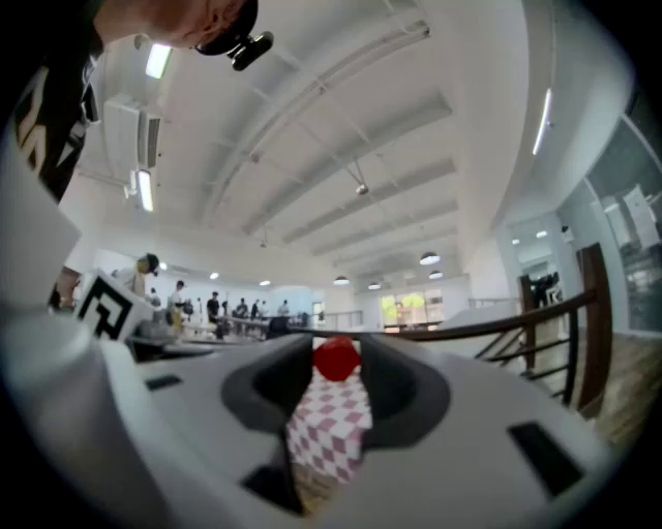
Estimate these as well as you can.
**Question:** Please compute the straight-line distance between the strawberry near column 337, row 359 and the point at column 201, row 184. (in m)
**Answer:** 4.04 metres.

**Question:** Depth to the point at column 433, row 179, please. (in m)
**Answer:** 2.85 metres.

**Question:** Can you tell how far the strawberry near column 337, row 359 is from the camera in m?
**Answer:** 0.10 metres.

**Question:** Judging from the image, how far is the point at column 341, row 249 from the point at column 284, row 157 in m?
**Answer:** 3.91 metres.

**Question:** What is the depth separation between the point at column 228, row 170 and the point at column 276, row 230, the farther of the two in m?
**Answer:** 2.75 metres.

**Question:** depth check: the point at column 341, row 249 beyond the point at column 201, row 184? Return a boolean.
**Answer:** True

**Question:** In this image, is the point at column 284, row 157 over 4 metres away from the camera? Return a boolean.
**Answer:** False

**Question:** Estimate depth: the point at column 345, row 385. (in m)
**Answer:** 0.79 metres.

